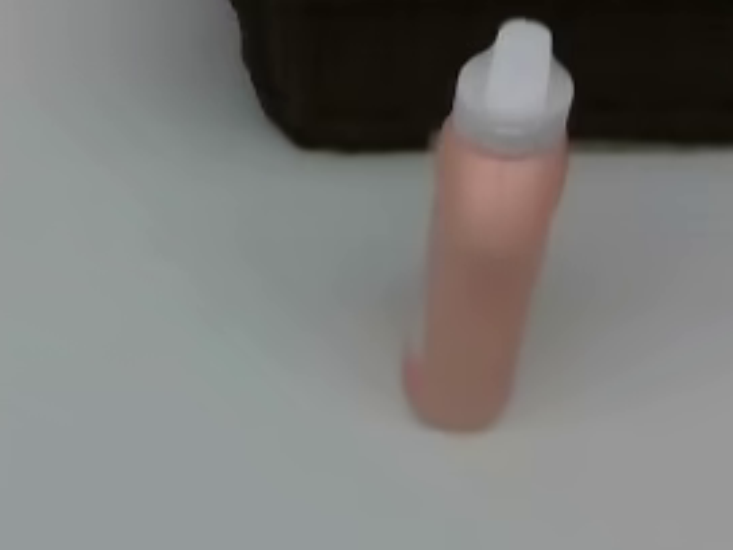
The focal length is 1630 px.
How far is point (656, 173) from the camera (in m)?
0.531
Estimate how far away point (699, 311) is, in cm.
49.2
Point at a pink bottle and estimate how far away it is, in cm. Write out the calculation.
Position in the image: (499, 141)
Endpoints: (431, 218), (549, 235)
Size in the image = sqrt((549 - 431)**2 + (235 - 218)**2) = 119 px
True size ~ 2.9 cm
Depth = focal length * true size / size in the image = 1630 * 2.9 / 119 = 39.7 cm
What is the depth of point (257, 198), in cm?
52.5
